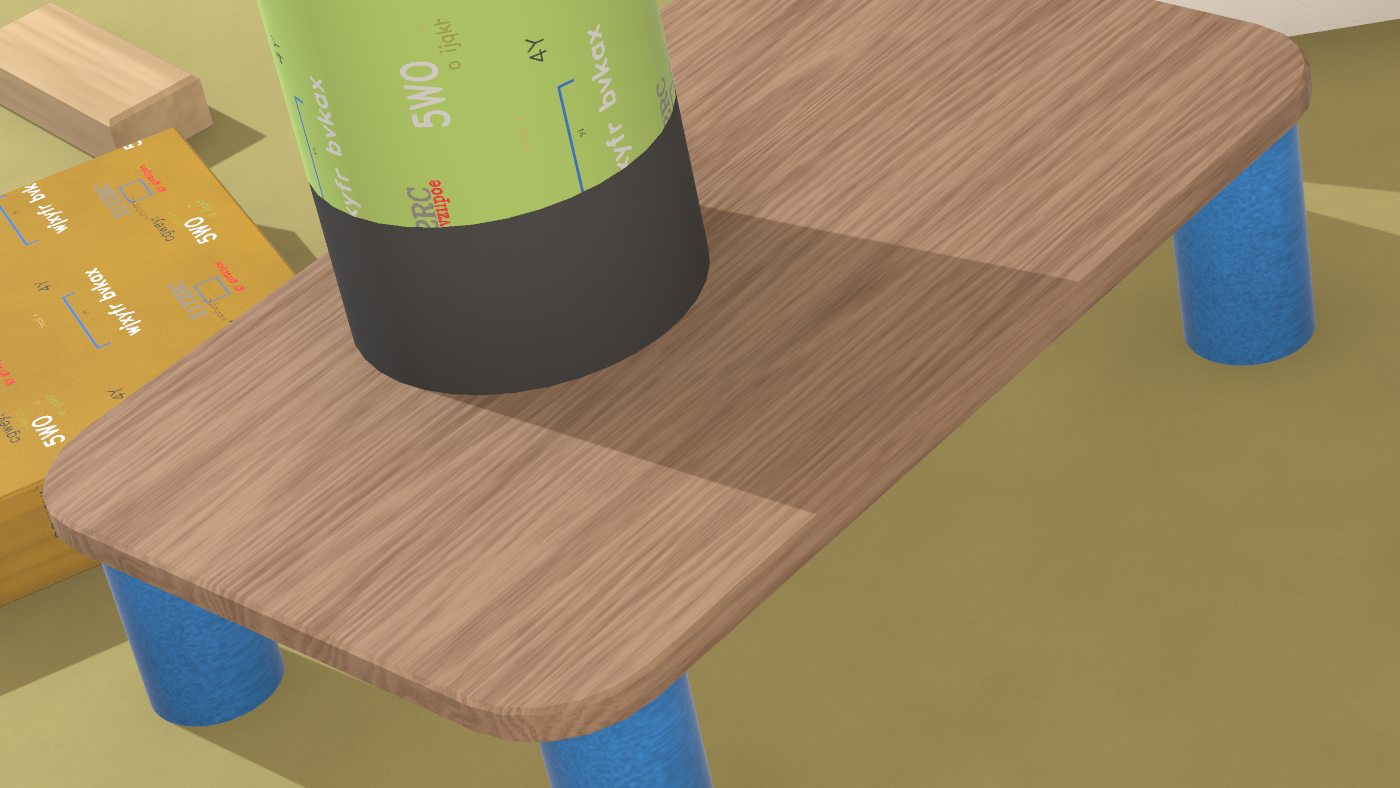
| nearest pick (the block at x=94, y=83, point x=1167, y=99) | point x=1167, y=99 |
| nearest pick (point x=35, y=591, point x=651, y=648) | point x=651, y=648 |
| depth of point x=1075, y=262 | 688 millimetres |
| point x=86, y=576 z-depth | 769 millimetres |
